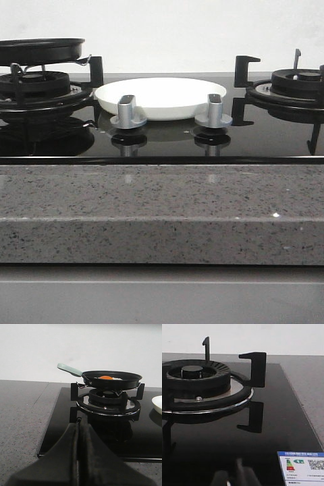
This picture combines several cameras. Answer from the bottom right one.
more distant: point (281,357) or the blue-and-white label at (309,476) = point (281,357)
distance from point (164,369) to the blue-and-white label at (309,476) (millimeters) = 254
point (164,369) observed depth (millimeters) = 422
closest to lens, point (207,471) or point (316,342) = point (207,471)
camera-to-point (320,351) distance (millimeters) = 708
